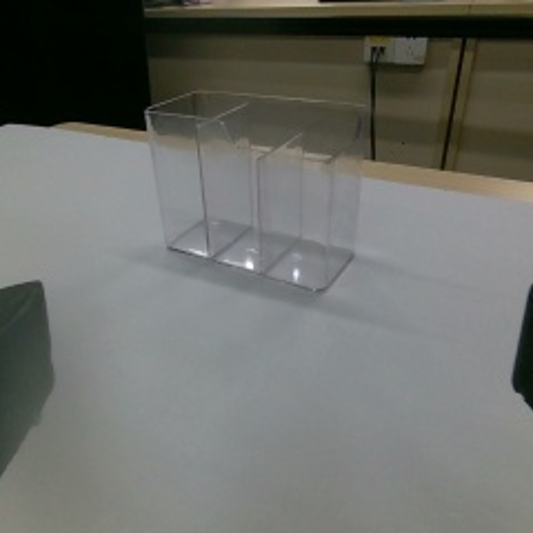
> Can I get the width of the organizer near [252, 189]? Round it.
Approx. 13 cm
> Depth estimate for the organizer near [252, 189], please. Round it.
Approx. 29 cm
